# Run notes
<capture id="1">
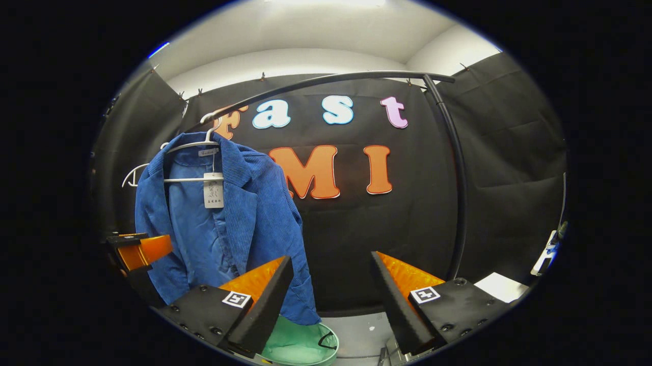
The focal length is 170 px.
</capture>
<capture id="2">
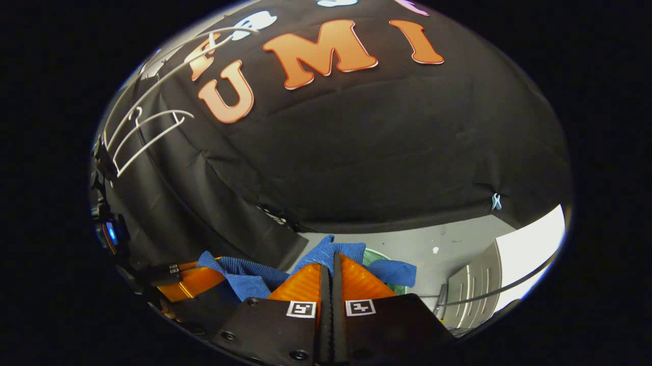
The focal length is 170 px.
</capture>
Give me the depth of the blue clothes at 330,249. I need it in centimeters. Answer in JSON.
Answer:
{"result_cm": 13.8}
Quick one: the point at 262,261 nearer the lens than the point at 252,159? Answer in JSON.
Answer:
{"result": false}
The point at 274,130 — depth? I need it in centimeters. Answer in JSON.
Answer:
{"result_cm": 64.6}
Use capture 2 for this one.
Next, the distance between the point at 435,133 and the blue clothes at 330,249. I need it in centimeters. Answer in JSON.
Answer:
{"result_cm": 68.9}
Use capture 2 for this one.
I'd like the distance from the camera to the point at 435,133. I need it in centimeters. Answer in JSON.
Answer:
{"result_cm": 54.2}
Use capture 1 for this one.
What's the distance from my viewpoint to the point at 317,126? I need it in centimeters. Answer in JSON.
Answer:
{"result_cm": 87.6}
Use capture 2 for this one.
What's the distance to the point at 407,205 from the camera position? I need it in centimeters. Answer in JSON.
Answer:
{"result_cm": 86.8}
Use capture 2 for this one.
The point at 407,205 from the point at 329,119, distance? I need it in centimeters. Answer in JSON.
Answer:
{"result_cm": 68.9}
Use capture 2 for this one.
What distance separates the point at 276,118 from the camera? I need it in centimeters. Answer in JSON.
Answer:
{"result_cm": 59.8}
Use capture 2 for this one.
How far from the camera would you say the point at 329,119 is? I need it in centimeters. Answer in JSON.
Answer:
{"result_cm": 60.3}
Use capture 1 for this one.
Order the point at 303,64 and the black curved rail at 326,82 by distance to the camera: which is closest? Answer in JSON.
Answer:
{"result": "black curved rail at 326,82"}
